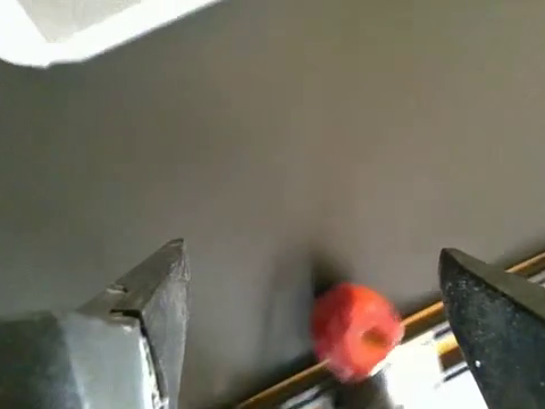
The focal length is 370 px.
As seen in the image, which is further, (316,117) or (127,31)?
(316,117)

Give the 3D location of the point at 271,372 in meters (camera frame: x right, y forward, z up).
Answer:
(0.000, 0.346, -0.157)

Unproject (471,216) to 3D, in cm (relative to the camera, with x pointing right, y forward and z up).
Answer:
(19.9, 35.1, -1.2)

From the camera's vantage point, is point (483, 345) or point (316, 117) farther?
point (316, 117)

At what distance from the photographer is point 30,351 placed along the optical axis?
44 mm

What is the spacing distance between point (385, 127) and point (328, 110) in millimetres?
54

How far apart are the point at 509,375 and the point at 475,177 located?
12.41 inches

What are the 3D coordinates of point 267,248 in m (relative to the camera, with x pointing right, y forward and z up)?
(-0.004, 0.320, -0.038)

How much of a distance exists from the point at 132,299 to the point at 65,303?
10.75 inches

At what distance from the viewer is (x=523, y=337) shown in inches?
2.61

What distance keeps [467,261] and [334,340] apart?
0.218 m

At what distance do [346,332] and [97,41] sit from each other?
251 millimetres

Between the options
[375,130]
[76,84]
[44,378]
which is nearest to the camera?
[44,378]

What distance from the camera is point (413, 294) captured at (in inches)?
14.07

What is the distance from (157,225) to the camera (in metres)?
0.300

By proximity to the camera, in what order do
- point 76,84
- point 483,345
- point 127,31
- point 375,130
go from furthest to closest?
point 375,130 → point 76,84 → point 127,31 → point 483,345

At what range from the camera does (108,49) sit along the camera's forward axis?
26.7cm

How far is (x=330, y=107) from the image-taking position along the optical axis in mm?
304

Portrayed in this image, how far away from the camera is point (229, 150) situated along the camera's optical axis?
297 millimetres

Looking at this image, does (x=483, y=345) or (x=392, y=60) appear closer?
(x=483, y=345)

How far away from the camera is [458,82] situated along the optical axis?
1.048 ft

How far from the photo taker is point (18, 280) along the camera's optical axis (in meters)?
0.291
